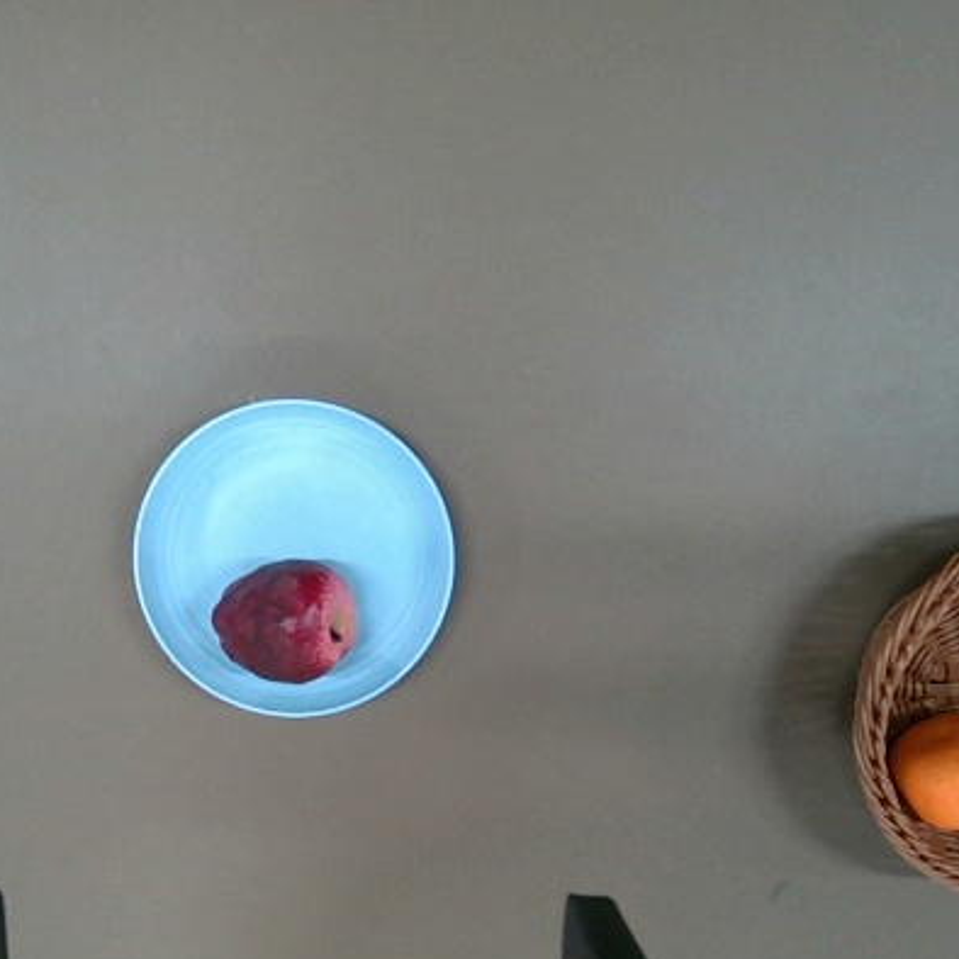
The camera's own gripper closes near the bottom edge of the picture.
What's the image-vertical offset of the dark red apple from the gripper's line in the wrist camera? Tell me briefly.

A correction of 1.3 centimetres up.

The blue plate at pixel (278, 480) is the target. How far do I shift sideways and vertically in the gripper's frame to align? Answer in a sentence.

It's 3.1 centimetres left and 9.6 centimetres up in the gripper's frame.

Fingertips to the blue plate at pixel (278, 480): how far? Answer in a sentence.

It measures 45.0 centimetres.

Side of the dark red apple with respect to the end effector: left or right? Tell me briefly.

Easy: left.

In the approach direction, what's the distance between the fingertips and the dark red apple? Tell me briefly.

Roughly 39.2 centimetres ahead of the tips.

